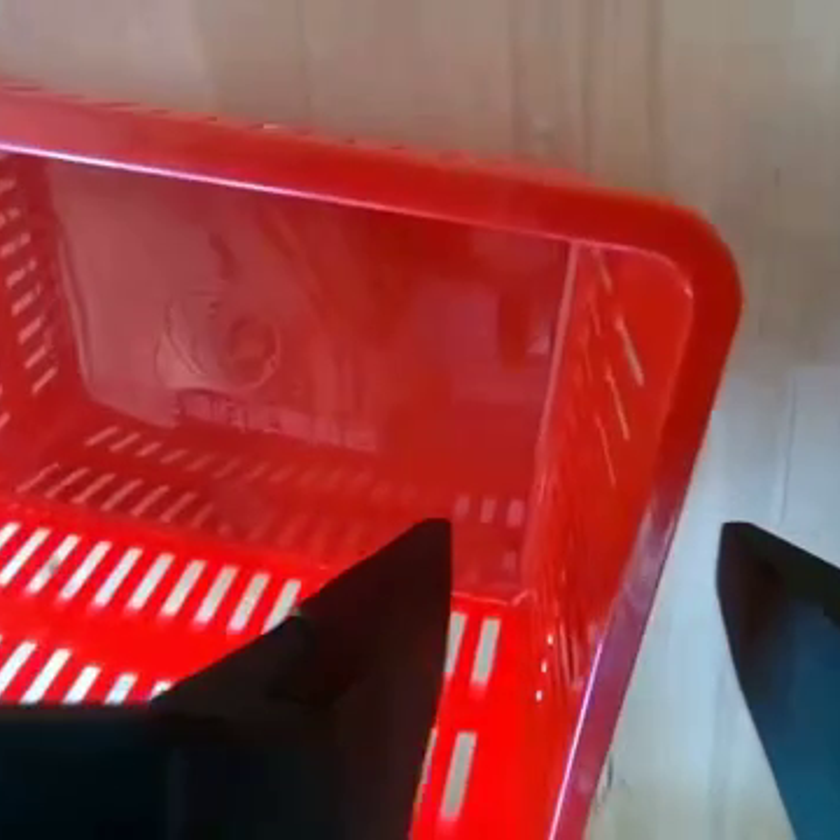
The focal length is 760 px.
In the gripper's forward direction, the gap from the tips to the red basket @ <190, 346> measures 1.6 inches.
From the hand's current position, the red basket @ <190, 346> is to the left.
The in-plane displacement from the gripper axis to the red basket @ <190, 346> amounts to 2.9 inches to the left and 0.8 inches up.
